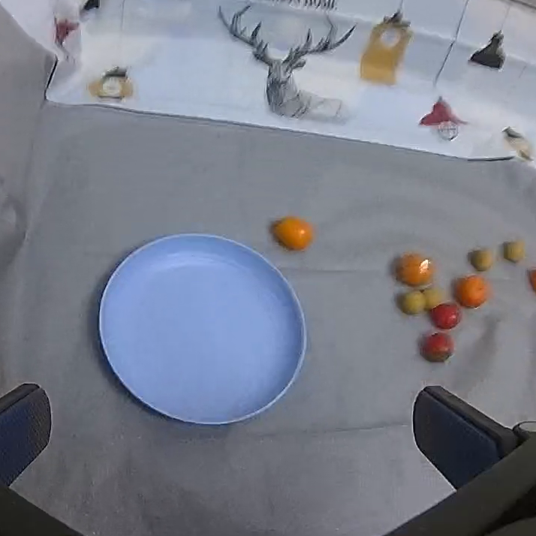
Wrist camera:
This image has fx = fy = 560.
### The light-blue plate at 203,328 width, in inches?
7.4 in

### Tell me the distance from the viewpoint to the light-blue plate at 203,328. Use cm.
51.3 cm

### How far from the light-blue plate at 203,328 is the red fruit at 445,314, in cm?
26.0 cm

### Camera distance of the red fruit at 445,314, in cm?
56.7 cm

